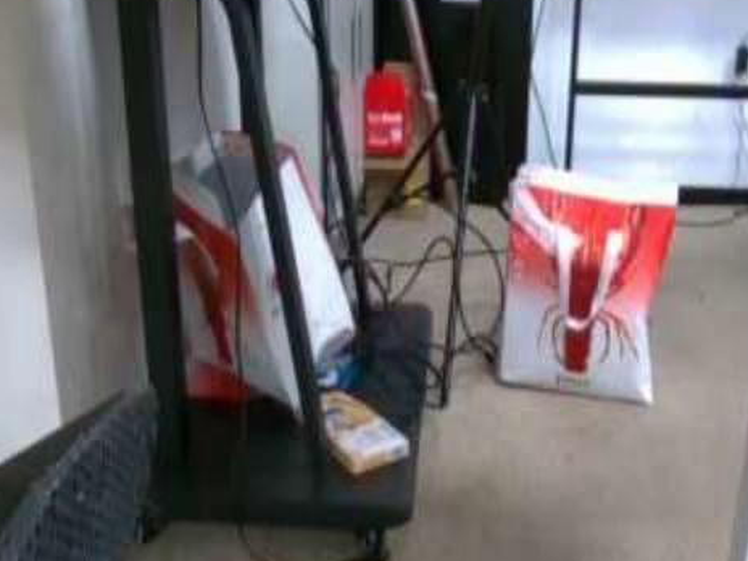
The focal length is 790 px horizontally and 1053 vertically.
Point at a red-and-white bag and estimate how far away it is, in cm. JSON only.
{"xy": [590, 236], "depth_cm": 138.4}
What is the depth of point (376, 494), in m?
1.032
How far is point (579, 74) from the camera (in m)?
2.711
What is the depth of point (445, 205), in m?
2.701
